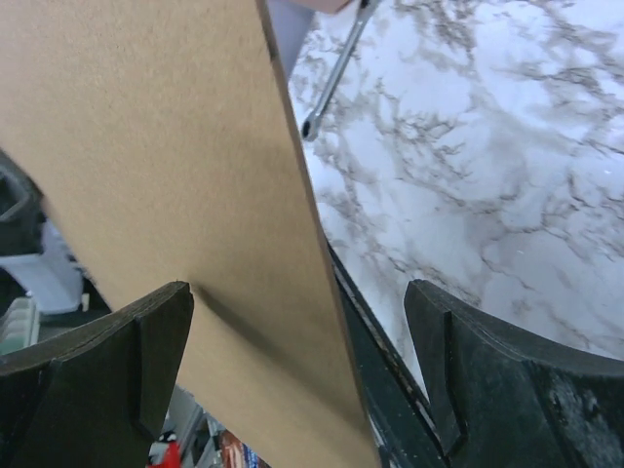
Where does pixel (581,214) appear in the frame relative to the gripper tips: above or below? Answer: above
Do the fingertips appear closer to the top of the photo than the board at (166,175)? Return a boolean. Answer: false
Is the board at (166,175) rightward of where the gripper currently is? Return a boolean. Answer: false
